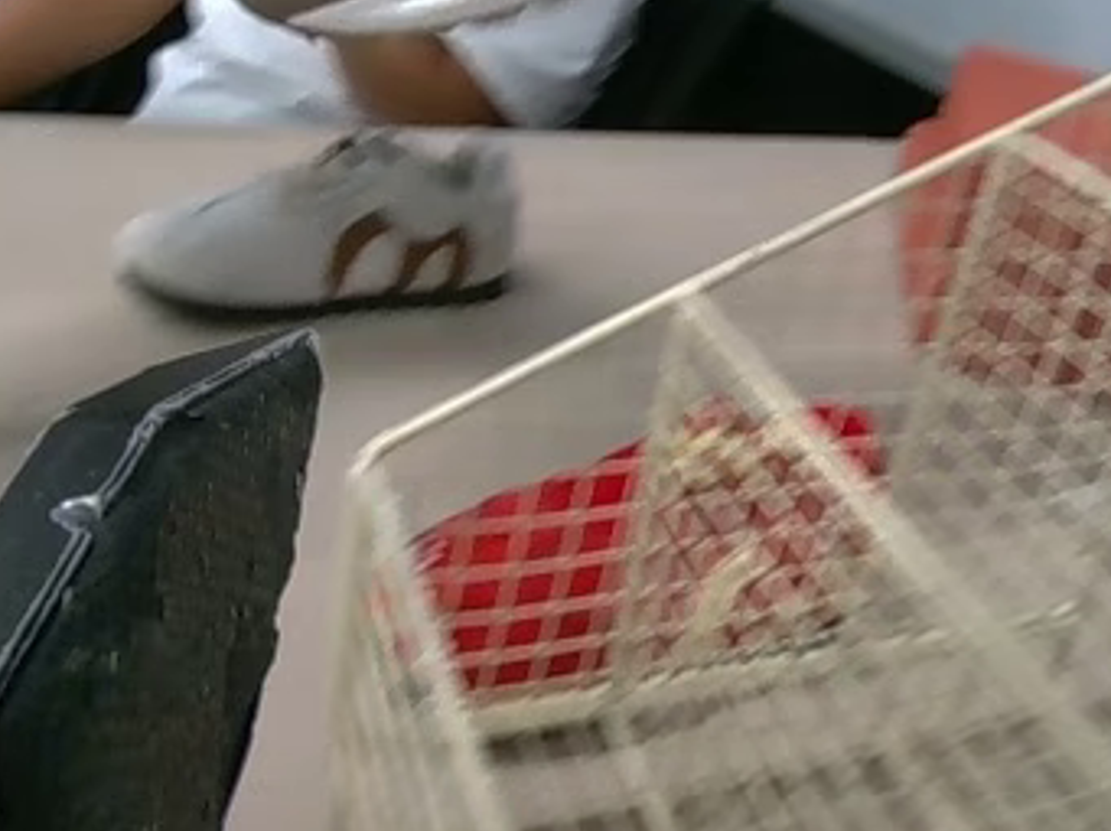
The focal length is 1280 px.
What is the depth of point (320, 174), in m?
0.493
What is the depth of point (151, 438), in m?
0.074
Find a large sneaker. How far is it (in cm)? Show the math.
Pixel: (382, 223)
Edges: (120, 240), (516, 210)
Size in pixels = sqrt((516 - 120)^2 + (240 - 210)^2) = 397 px
Physical size: about 15.3 cm
Distance = focal length * physical size / size in pixels = 1280 * 15.3 / 397 = 49.3 cm
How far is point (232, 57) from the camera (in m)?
0.948
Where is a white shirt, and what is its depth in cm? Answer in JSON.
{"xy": [239, 66], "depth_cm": 94.9}
